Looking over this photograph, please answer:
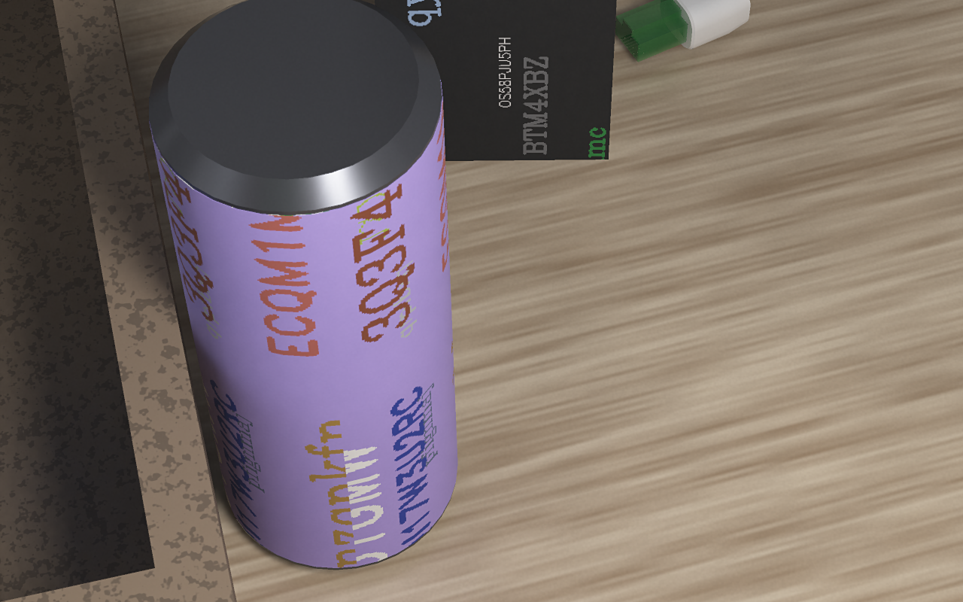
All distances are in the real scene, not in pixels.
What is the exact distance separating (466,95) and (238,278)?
14.8cm

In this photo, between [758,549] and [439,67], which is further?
[439,67]

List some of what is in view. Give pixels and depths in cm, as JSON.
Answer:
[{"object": "plug", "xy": [678, 24], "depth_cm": 56.9}]

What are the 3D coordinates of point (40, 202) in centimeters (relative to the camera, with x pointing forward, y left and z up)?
(54.7, 11.0, 2.5)

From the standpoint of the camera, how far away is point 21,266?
0.535m

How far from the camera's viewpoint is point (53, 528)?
1.611 feet

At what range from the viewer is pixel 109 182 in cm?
45.7

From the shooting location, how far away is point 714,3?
1.866 ft

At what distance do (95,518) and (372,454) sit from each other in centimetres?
8.0

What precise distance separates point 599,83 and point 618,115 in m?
0.034

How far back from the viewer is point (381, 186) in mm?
384

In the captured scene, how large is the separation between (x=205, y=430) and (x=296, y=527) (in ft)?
0.164

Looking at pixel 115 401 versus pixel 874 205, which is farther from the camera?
pixel 874 205

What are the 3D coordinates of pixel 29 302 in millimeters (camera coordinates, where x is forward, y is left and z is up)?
(528, 109, 0)

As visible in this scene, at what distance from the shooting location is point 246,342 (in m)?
0.417

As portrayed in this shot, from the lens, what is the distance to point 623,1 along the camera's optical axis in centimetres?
58.9

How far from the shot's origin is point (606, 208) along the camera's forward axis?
547 mm

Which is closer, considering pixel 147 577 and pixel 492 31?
pixel 147 577
